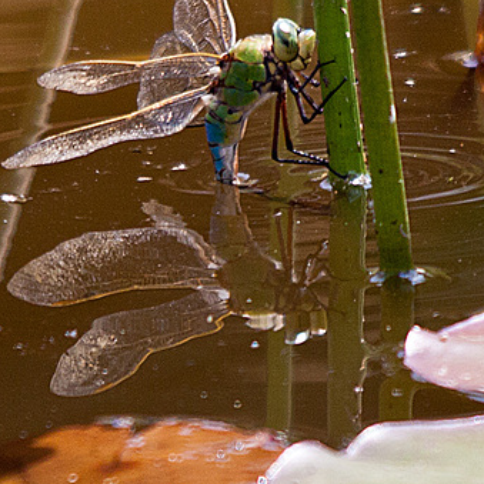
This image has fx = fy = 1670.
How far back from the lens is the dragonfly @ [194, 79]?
About 38.0 centimetres from the camera.
